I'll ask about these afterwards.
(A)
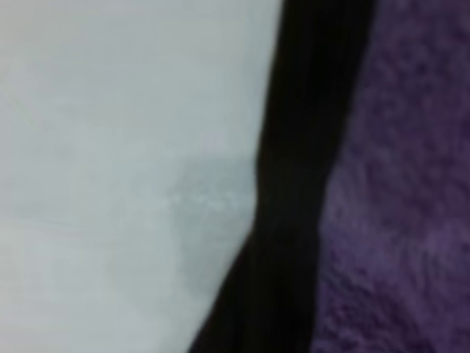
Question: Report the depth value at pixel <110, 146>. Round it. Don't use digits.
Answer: five inches

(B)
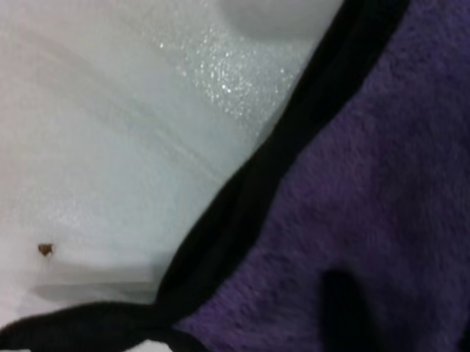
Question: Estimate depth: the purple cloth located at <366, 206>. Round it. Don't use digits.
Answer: five inches

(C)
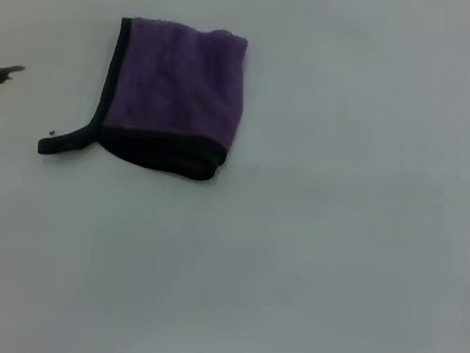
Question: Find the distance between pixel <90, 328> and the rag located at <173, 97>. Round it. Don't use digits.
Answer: seven inches

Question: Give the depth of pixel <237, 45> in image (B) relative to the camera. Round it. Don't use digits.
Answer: four inches

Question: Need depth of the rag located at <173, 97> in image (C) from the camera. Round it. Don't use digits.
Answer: twenty-three inches

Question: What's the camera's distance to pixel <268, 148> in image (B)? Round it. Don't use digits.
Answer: five inches

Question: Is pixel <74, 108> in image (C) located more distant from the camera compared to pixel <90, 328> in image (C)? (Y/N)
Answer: Y

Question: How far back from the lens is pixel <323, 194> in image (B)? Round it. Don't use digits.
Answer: five inches

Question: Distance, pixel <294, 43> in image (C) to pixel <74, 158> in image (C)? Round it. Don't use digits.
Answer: eight inches

